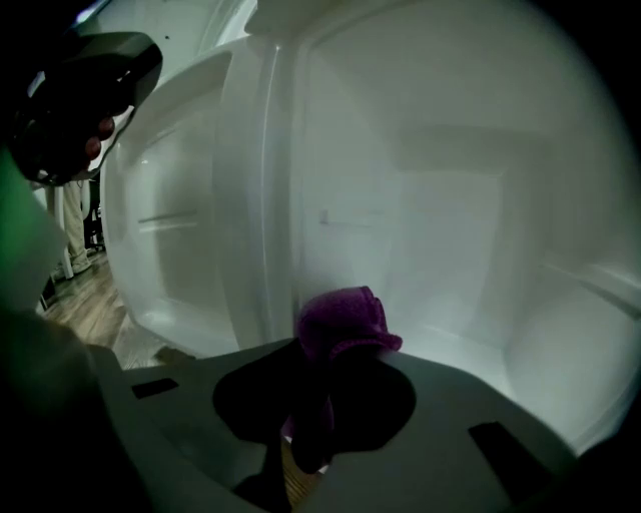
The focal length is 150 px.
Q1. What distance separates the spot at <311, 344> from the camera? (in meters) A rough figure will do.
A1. Looks like 0.09 m.

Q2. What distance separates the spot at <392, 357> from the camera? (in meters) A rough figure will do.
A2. Looks like 0.06 m.

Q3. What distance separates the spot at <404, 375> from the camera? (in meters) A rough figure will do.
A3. Looks like 0.05 m.

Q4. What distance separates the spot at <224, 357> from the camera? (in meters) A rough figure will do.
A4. Looks like 0.06 m.

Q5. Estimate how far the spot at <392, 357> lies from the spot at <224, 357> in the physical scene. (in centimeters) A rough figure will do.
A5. Straight line: 8 cm.

